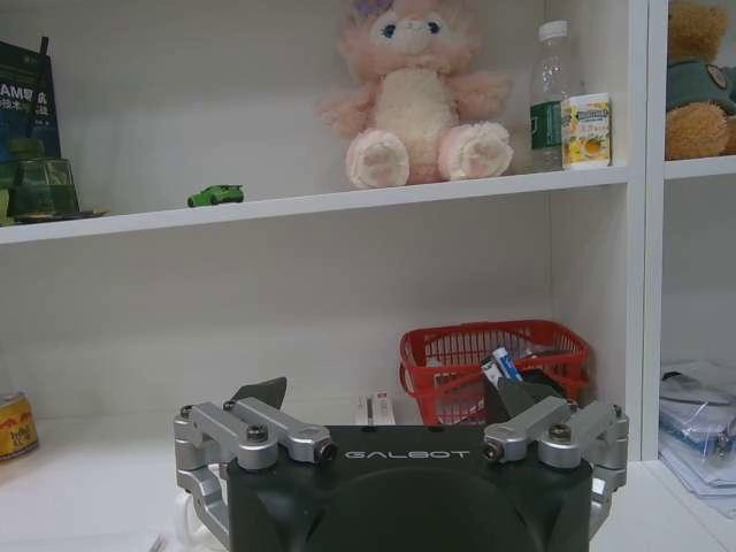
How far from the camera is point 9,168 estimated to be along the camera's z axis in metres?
0.620

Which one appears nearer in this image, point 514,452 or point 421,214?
point 514,452

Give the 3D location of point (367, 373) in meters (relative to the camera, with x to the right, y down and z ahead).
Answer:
(-0.004, 0.155, 0.781)

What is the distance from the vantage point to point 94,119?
720 mm

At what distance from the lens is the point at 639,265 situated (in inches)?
19.38

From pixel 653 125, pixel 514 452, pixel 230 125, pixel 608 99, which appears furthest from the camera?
pixel 230 125

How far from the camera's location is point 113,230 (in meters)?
0.510

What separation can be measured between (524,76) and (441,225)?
254mm

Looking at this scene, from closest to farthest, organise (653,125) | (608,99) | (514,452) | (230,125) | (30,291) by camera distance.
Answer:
(514,452) → (653,125) → (608,99) → (230,125) → (30,291)

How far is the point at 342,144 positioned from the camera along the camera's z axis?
0.709 meters

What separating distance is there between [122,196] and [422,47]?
1.731 feet

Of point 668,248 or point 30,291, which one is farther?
point 30,291

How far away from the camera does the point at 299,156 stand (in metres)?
0.717

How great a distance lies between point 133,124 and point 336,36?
350 millimetres

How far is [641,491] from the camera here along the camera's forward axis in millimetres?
487

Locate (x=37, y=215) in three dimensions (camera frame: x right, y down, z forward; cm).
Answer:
(-46.0, -9.4, 62.2)

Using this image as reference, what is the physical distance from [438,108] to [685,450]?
1.642 ft

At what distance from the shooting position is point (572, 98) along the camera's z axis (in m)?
0.496

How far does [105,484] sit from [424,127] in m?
0.624

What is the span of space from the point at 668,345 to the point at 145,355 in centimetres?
89.5

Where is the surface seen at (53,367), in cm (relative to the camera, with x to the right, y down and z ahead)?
(-56.6, 15.1, 80.4)

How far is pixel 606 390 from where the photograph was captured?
1.879 feet
